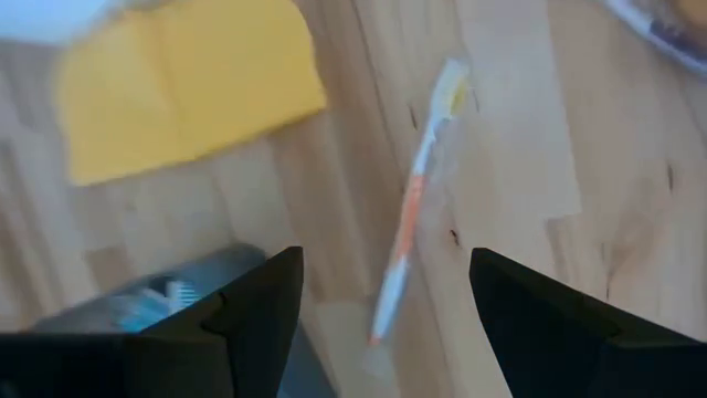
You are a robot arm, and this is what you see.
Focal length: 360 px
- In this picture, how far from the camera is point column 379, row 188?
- 22.0 centimeters
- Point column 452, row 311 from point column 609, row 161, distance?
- 12.3 centimeters
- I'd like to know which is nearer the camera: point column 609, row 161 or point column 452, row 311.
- Point column 609, row 161
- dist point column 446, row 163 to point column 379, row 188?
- 4.3 centimeters
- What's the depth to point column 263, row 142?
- 23.0 centimeters
